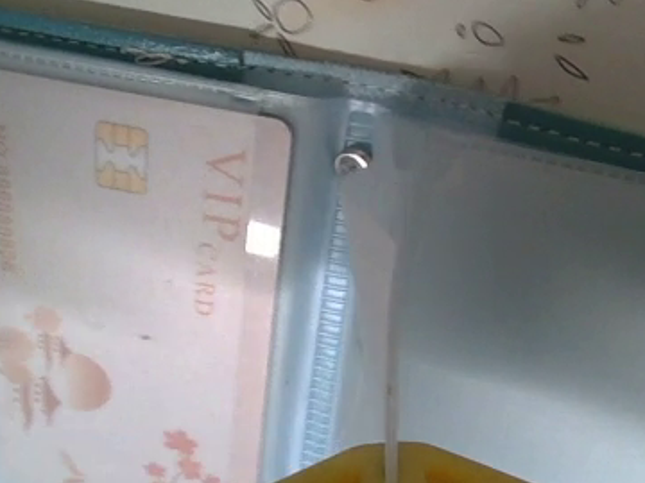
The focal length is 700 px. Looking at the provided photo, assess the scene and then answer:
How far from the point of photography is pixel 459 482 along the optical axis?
0.258 feet

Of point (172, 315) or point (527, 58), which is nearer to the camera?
point (527, 58)

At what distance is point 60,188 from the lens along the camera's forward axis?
4.78 inches

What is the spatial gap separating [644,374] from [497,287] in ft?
0.099

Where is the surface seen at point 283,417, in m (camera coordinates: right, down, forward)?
(-0.007, 0.032, 0.129)

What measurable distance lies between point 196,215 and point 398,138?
35mm

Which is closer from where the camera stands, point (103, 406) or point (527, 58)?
point (527, 58)

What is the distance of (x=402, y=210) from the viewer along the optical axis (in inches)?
4.48

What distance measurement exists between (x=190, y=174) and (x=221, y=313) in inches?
0.99

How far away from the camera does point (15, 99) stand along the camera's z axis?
0.118 metres

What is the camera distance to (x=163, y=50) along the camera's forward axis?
0.114m

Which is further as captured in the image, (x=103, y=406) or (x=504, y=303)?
(x=103, y=406)

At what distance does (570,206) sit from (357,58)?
0.041 m

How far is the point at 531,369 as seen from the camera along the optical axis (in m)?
0.118

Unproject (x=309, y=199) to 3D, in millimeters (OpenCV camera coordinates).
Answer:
(-2, -7, 112)

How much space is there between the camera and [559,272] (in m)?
0.111

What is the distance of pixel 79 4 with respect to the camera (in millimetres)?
117

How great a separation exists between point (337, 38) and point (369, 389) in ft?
0.200

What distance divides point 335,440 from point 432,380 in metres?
0.022

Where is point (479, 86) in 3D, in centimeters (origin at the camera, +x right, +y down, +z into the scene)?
(2.5, -2.5, 10.9)

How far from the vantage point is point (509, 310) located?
115 mm
